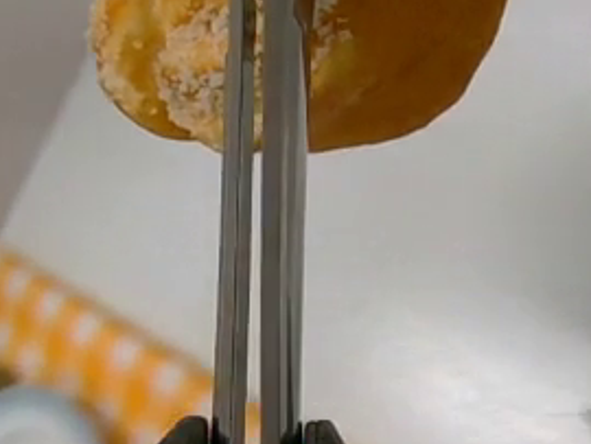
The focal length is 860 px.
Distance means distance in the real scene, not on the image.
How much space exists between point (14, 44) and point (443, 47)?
57.0 cm

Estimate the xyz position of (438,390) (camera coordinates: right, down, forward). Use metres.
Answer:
(0.085, 0.100, 0.501)

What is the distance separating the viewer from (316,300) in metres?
0.567

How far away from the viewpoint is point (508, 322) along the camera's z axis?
49.3 centimetres

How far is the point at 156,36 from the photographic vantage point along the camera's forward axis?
23.8cm

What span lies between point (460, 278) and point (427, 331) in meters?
0.037

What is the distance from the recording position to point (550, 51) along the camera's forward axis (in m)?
0.536

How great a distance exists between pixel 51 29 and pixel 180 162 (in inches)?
7.07

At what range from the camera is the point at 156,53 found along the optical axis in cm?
23.8

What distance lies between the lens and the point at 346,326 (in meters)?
0.549

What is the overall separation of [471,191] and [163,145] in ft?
0.886

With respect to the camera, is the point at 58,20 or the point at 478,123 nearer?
the point at 478,123

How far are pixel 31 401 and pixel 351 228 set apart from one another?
0.910ft

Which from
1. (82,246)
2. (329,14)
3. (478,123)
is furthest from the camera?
(82,246)

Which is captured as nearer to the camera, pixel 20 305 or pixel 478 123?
pixel 478 123

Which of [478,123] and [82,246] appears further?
[82,246]

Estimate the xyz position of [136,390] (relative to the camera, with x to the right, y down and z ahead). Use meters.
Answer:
(-0.113, 0.121, 0.604)

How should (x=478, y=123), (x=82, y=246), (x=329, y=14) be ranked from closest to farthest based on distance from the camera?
(x=329, y=14) < (x=478, y=123) < (x=82, y=246)

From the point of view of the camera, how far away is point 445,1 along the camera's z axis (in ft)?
0.756

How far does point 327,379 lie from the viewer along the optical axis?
0.544 metres

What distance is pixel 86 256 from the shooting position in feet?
2.300

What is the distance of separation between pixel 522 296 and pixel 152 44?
31.9 centimetres

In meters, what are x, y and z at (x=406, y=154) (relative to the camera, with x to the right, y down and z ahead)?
(0.072, -0.043, 0.568)
